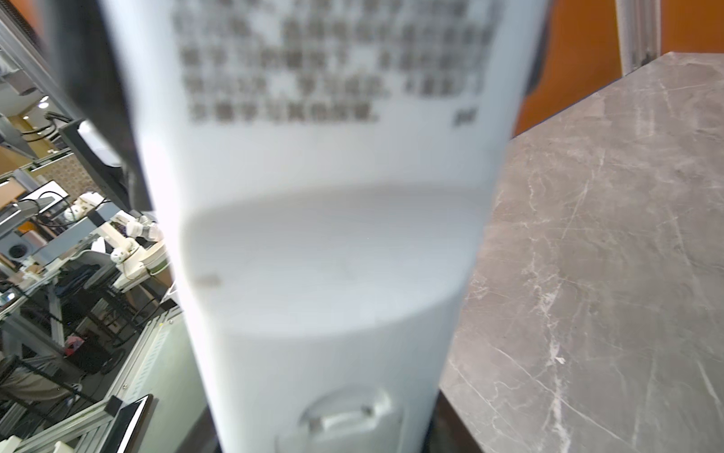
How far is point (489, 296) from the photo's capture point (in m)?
0.40

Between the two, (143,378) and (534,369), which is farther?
(143,378)

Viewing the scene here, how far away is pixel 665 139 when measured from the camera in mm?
458

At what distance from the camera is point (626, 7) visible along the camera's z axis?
2.030ft

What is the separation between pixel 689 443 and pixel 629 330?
0.09m

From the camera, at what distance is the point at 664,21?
0.61 m

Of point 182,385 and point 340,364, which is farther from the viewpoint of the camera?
point 182,385

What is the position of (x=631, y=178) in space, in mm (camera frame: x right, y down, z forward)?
(357, -62, 436)

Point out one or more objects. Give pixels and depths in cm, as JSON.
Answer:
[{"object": "cover latch", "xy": [344, 412], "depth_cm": 6.0}]

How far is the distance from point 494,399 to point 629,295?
0.547 ft

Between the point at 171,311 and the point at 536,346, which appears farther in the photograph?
the point at 171,311

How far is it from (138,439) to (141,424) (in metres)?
0.02

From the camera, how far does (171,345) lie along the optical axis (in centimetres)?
65.7

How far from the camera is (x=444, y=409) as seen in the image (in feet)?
0.24

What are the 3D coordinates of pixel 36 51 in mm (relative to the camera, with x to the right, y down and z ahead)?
(-614, -308, 502)

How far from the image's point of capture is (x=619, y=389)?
0.28m

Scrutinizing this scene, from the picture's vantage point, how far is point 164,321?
2.502 feet

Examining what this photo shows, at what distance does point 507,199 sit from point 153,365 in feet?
2.52
